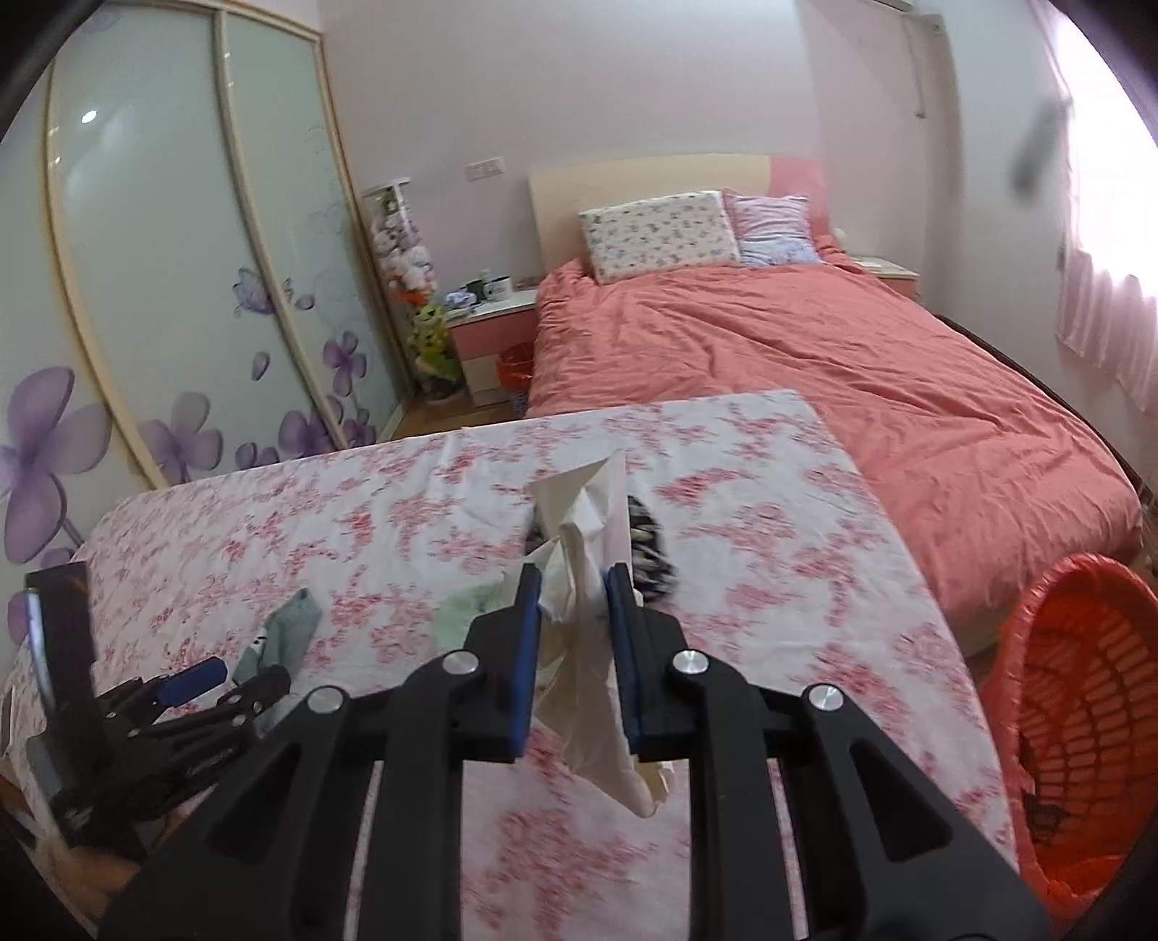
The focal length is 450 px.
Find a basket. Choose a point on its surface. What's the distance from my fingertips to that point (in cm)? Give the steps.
Where the fingertips would meet: at (579, 595), depth ~ 12.9 cm
Basket: at (516, 360), depth ~ 193.7 cm
Ahead = object depth - fingertip depth = 193.7 - 12.9 = 180.8 cm
Right of the fingertips ~ -26.5 cm
Down from the fingertips ~ -53.8 cm
Total distance = sqrt(ahead**2 + right**2 + down**2) = sqrt(180.8**2 + (-26.5)**2 + (-53.8)**2) = 190.5 cm
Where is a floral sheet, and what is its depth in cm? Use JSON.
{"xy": [797, 583], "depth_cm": 22.8}
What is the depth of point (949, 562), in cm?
45.1
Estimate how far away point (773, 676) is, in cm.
18.8
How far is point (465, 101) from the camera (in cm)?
152.9
